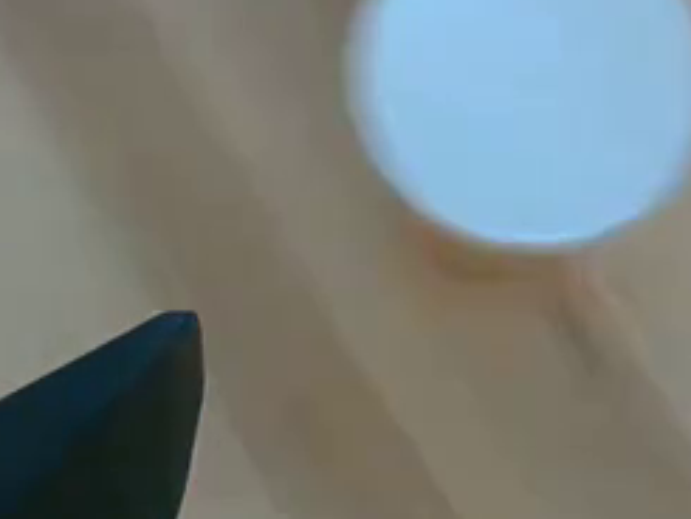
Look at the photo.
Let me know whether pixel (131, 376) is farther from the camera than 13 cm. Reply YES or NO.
NO
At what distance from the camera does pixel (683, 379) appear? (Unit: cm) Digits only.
16.7
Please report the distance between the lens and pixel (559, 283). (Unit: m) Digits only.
0.172
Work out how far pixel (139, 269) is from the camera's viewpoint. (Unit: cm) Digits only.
18.2
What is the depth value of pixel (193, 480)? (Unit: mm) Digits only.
175
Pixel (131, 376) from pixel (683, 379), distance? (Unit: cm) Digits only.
11.4
